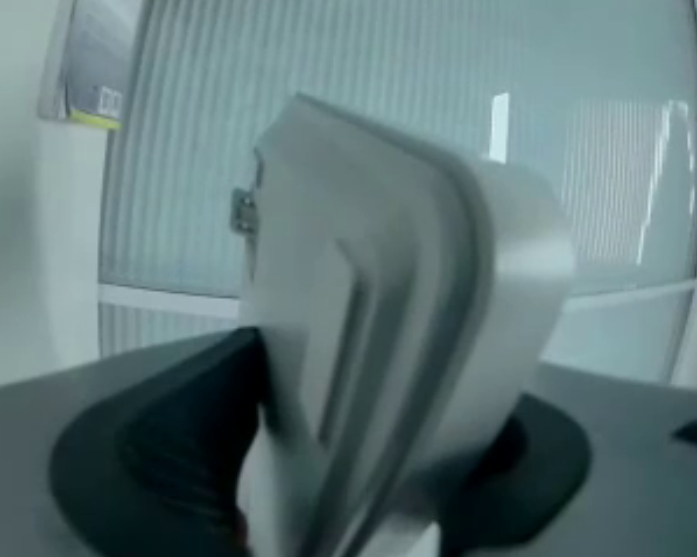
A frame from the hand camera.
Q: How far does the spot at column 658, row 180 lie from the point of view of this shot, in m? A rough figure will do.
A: 0.62
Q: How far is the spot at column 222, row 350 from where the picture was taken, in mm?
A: 104
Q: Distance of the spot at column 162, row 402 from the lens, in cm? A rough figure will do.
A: 7
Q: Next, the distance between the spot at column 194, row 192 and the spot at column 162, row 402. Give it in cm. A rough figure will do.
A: 42
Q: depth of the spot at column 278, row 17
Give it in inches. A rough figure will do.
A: 15
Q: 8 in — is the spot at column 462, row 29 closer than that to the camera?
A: No.
